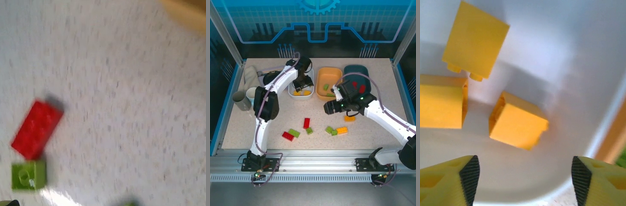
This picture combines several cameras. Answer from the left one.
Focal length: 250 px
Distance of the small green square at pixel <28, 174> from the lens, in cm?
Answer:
That's 27.1 cm.
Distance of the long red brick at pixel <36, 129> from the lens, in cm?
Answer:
That's 27.3 cm.
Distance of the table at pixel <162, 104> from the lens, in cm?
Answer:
That's 25.6 cm.
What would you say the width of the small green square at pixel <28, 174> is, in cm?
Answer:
Close to 3.7 cm.
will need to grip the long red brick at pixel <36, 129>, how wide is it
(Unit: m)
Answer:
I'd put it at 0.033 m.
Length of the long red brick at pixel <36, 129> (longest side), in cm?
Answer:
I'd put the long red brick at pixel <36, 129> at 6.5 cm.
